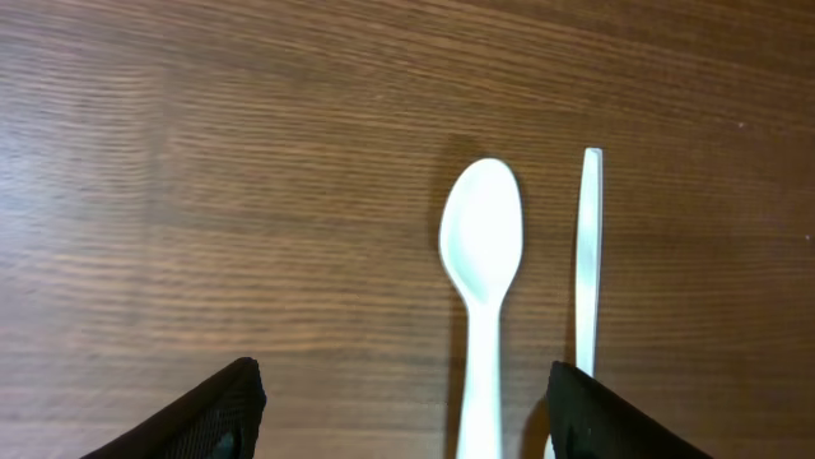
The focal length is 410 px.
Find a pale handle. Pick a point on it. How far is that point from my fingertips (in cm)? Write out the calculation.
Where the fingertips would meet: at (402, 380), depth ≈ 9.5 cm
Pale handle: at (479, 432), depth ≈ 16.1 cm
Forward = object depth - fingertip depth = 16.1 - 9.5 = 6.6 cm
Right of the fingertips ≈ 3.0 cm
Down from the fingertips ≈ 4.5 cm
Distance = √(forward² + right² + down²) = √(6.6² + 3.0² + 4.5²) = 8.5 cm
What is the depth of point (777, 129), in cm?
19.4
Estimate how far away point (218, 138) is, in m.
0.150
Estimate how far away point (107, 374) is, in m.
0.144
